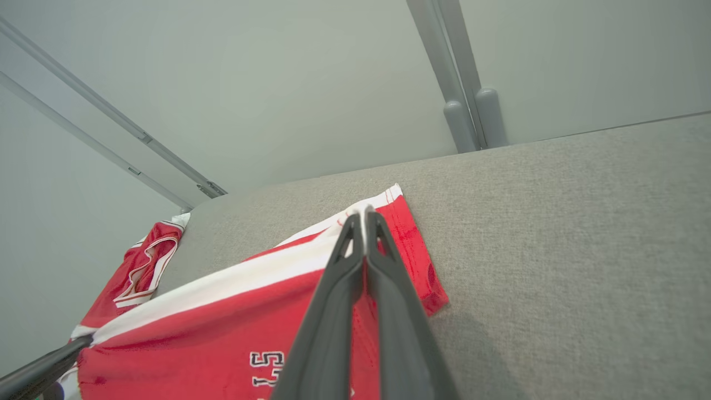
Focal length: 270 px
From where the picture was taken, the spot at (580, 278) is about one hundred fifty-five millimetres away.
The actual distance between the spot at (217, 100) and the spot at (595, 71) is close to seven hundred eighty-nine millimetres.
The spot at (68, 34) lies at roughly six hundred forty-four millimetres from the camera.
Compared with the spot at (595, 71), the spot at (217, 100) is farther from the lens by two hundred seventy-six millimetres.
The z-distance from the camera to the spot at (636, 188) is one hundred sixty-eight millimetres.
